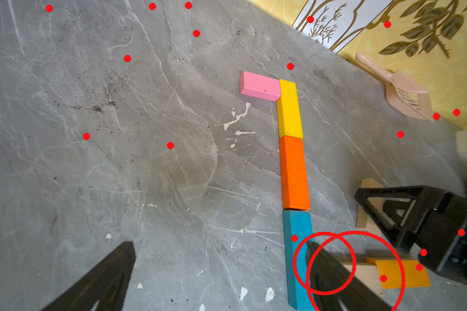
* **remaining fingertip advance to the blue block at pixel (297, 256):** 6.0 cm.
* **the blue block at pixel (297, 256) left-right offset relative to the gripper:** 8.7 cm right.
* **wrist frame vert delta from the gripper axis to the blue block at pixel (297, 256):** 9.2 cm down.
